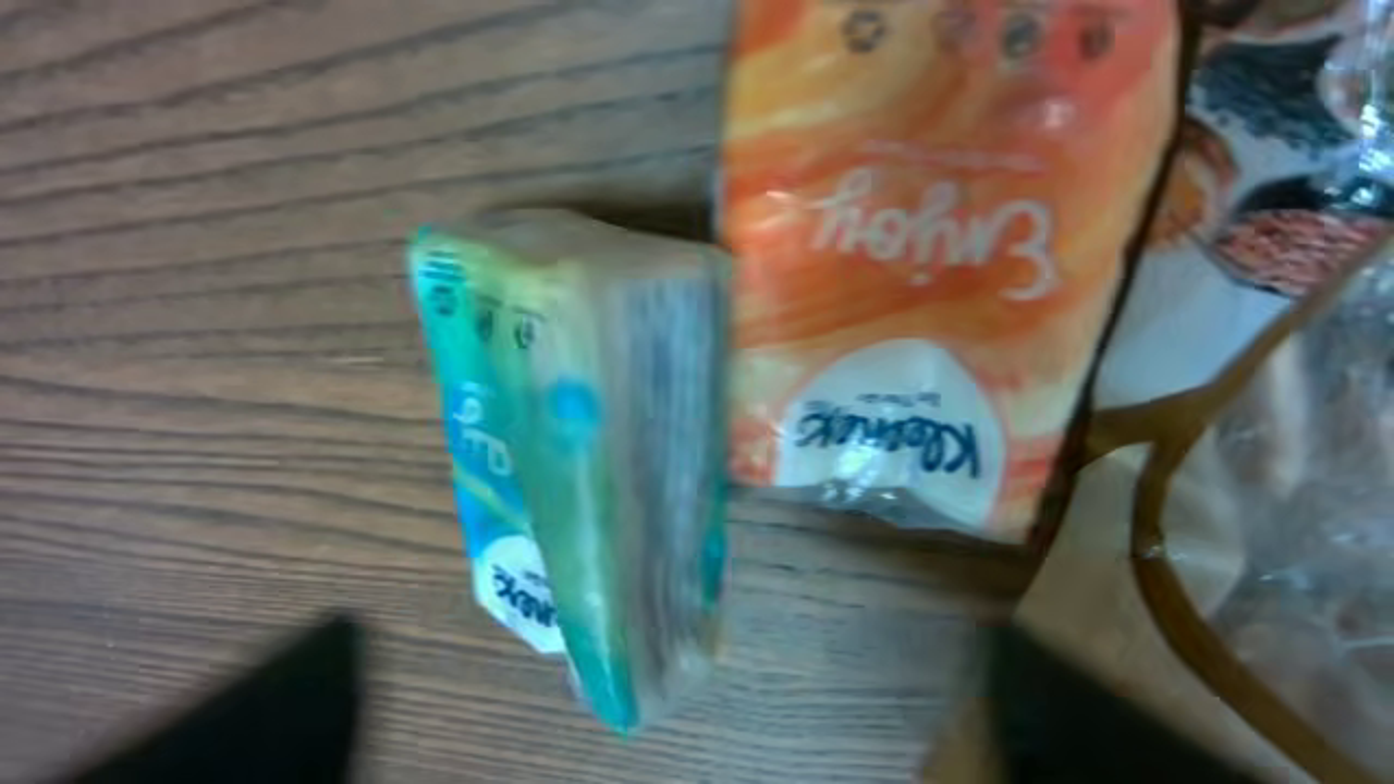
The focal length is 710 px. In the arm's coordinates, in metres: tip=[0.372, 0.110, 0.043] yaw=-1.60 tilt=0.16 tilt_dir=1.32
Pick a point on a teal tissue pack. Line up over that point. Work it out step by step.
Teal tissue pack: pixel (580, 501)
Where the gripper would land: (705, 578)
Offset right in the picture ≈ -0.017 m
Offset up in the picture ≈ 0.018 m
Picture right, in the arm's axes = (cos(yaw), sin(yaw)) = (cos(-1.60), sin(-1.60)) = (-0.029, -1.000)
Picture up, in the arm's axes = (-sin(yaw), cos(yaw)) = (1.000, -0.029)
Move = offset right × picture right + offset up × picture up = -0.017 × (-0.029, -1.000) + 0.018 × (1.000, -0.029) = (0.018, 0.016) m
Target = tip + move = (0.372, 0.110) + (0.018, 0.016) = (0.390, 0.126) m
Length of the move = √(0.018² + 0.016²) = 0.024 m
Already lined up (within 0.02 m)? 0.024 ≥ 0.02, so no
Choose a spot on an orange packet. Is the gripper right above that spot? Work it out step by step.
Orange packet: pixel (937, 240)
Where the gripper would land: (705, 578)
Offset right in the picture ≈ 0.027 m
Offset up in the picture ≈ 0.052 m
Picture right, in the arm's axes = (cos(yaw), sin(yaw)) = (cos(-1.60), sin(-1.60)) = (-0.029, -1.000)
Picture up, in the arm's axes = (-sin(yaw), cos(yaw)) = (1.000, -0.029)
Move = offset right × picture right + offset up × picture up = 0.027 × (-0.029, -1.000) + 0.052 × (1.000, -0.029) = (0.051, -0.029) m
Target = tip + move = (0.372, 0.110) + (0.051, -0.029) = (0.423, 0.081) m
Length of the move = √(0.051² + (-0.029)²) = 0.059 m
Lined up (within 0.02 m)? 0.059 ≥ 0.02, so no
